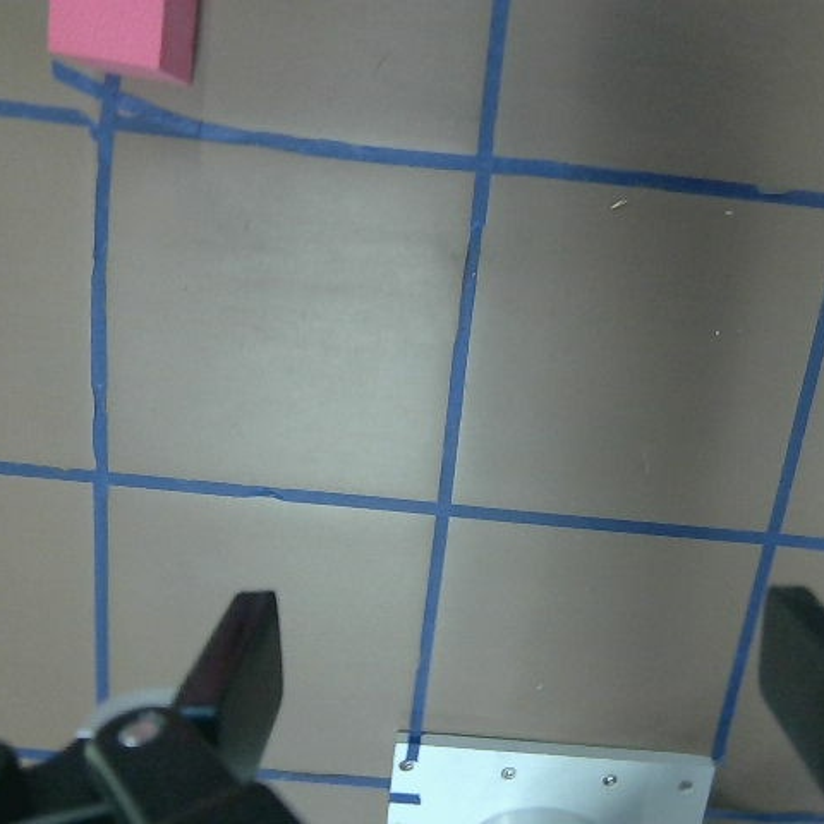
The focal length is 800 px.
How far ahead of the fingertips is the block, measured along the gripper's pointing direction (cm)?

Still 30.2 centimeters.

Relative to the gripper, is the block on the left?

Yes

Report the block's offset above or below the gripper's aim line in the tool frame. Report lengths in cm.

17.6 centimeters up in the tool frame.

